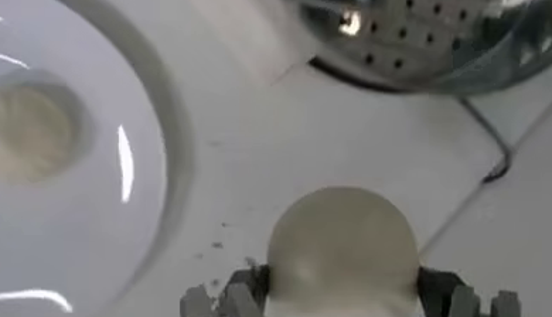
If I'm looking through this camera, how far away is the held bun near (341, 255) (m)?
0.231 meters

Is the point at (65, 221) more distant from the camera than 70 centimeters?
no

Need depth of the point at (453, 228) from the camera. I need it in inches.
21.9 inches

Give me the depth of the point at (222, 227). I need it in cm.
48.0 centimeters

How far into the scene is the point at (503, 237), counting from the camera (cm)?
57.9 centimeters

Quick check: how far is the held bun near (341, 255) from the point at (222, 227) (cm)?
26.5 centimeters

